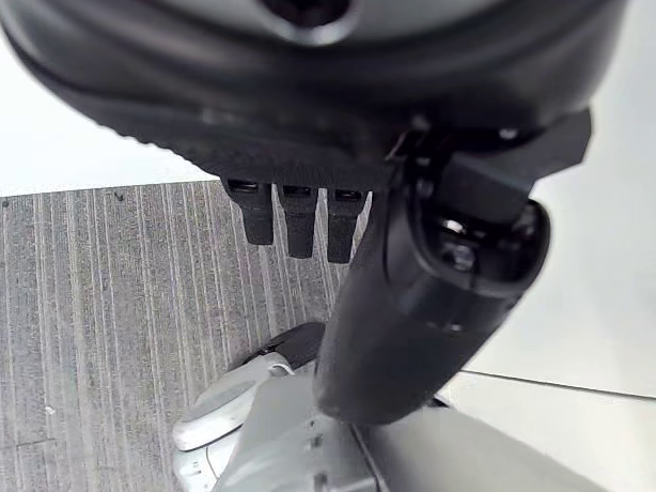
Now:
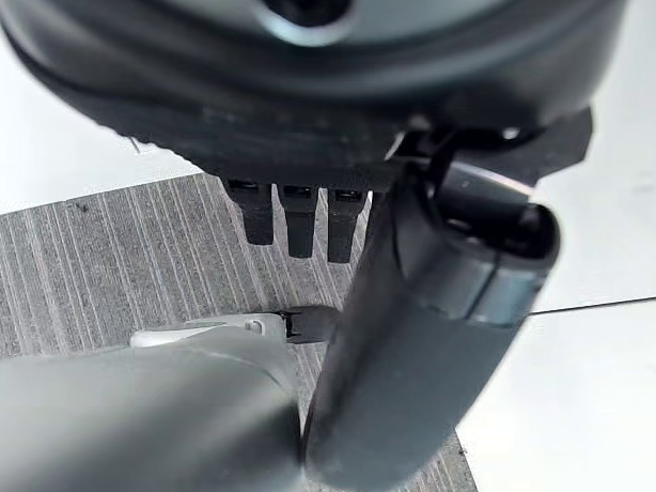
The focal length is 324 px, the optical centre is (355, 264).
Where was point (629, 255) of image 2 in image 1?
[655, 354]
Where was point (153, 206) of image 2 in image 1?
[184, 205]
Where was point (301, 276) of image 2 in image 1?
[313, 293]
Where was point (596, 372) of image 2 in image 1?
[602, 469]
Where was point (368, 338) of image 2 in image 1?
on the gripper
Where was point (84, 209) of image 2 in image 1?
[121, 198]
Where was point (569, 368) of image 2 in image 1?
[574, 455]
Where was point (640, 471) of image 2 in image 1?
out of view
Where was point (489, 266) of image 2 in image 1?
moved
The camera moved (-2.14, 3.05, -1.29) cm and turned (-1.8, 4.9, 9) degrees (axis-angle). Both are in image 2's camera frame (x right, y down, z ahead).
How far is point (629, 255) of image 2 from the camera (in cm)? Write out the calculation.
Match in image 1: (655, 354)
Lens distortion: small
With the camera's turn undone = (655, 354) rotated by (1.8, -4.9, -9) degrees = (614, 295)
Shift in y = 295 - 255 = 40 px
Pixels from centre = 295 - 264 = 31 px
Depth = (focal length · move down - pixels from centre · move ahead) / shift = (324 · 3.05 - 31 · (-1.29)) / 40 = (988.2 - (-39.99)) / 40 = 1028.19 / 40 = 25.7 cm
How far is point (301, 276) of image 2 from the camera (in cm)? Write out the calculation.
Match in image 1: (313, 293)
Lens distortion: small
With the camera's turn undone = (313, 293) rotated by (1.8, -4.9, -9) degrees = (289, 292)
Shift in y = 292 - 276 = 16 px
Pixels from centre = 292 - 264 = 28 px
Depth = (focal length · move down - pixels from centre · move ahead) / shift = (324 · 3.05 - 28 · (-1.29)) / 16 = (988.2 - (-36.12)) / 16 = 1024.32 / 16 = 64.0 cm
